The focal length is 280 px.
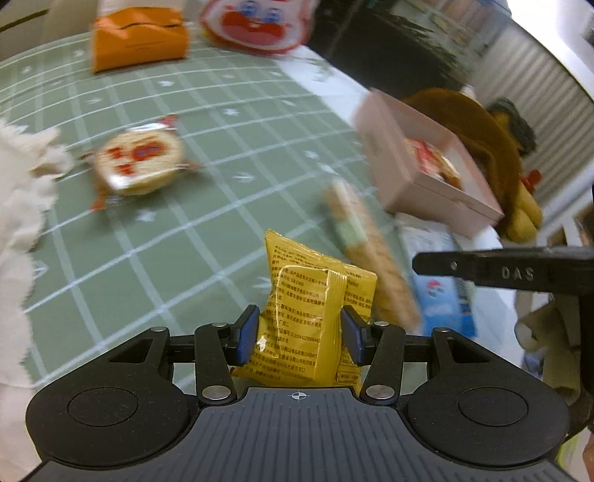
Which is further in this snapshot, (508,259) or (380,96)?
(380,96)

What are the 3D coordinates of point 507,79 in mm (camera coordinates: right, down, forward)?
(3261, -2577, 2788)

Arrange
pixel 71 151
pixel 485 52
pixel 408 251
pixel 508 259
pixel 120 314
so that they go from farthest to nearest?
pixel 485 52
pixel 408 251
pixel 71 151
pixel 120 314
pixel 508 259

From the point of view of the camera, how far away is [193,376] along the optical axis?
14.7 centimetres

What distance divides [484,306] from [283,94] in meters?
0.410

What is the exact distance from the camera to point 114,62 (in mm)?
254

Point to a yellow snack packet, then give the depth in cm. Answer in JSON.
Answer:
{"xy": [316, 315], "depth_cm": 14.2}

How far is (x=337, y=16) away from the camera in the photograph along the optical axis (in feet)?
5.406

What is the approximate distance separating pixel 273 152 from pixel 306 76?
0.263 m

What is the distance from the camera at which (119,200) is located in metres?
0.185

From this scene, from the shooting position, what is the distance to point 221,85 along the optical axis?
1.067 ft

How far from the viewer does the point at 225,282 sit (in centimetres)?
19.0

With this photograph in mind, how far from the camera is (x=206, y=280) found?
18.6 centimetres

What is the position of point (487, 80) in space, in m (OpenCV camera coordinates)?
(3.003, -2.601, 3.033)

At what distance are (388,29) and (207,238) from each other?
2.210 m

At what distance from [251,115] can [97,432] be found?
1.107 feet

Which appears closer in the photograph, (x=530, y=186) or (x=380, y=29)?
(x=380, y=29)

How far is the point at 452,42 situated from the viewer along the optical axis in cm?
140.2
